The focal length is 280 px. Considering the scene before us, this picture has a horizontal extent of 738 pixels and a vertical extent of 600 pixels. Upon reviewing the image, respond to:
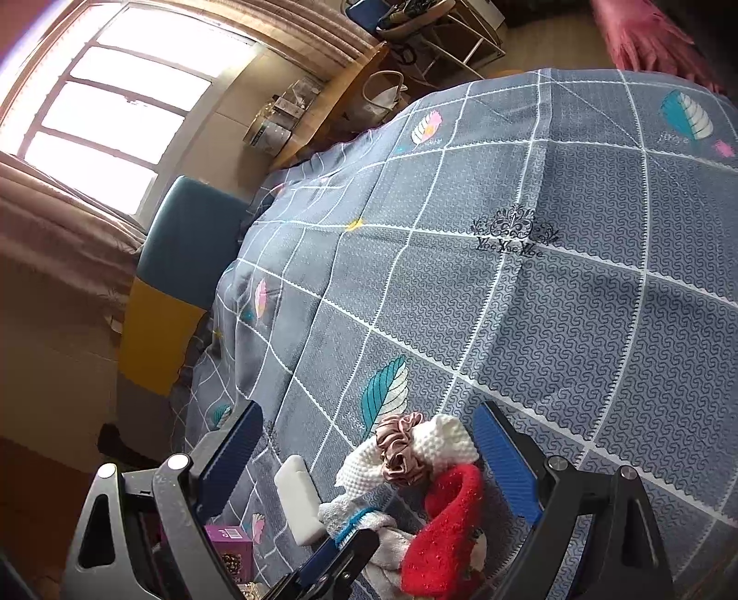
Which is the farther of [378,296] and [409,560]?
[378,296]

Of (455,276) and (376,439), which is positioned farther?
(455,276)

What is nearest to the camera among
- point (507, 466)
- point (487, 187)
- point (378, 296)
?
point (507, 466)

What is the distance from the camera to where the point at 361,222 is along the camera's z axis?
335 mm

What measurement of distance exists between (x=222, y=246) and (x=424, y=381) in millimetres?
829

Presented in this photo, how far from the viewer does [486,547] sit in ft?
0.388

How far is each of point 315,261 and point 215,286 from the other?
0.612 m

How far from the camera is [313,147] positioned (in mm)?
652

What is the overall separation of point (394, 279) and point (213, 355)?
26.05 inches

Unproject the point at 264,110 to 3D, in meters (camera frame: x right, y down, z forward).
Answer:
(-0.439, -0.901, 0.896)

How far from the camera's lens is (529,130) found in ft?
0.601

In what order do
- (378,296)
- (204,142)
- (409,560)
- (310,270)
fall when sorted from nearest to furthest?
(409,560)
(378,296)
(310,270)
(204,142)

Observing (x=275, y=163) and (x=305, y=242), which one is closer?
(x=305, y=242)

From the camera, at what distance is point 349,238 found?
33.1 centimetres

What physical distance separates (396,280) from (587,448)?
207mm

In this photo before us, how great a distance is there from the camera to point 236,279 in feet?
1.738

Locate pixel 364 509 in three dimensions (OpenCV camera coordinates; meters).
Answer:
(-0.002, 0.137, 0.175)

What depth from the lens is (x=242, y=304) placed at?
48.9cm

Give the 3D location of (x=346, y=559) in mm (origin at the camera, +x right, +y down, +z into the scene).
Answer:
(-13, 142, 125)

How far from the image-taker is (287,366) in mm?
365

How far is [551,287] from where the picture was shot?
151 millimetres

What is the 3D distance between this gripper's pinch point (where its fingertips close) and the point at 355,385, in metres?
0.138

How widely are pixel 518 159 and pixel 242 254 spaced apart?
56.9 centimetres

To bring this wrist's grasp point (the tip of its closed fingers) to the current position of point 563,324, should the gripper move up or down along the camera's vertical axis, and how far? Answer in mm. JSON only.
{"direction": "up", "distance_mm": 35}

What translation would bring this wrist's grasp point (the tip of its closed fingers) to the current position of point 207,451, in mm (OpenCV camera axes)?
(-53, 5, -55)

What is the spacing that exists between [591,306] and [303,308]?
32.4 centimetres

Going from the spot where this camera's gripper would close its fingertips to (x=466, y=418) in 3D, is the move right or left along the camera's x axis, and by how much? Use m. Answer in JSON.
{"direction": "right", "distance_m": 0.063}
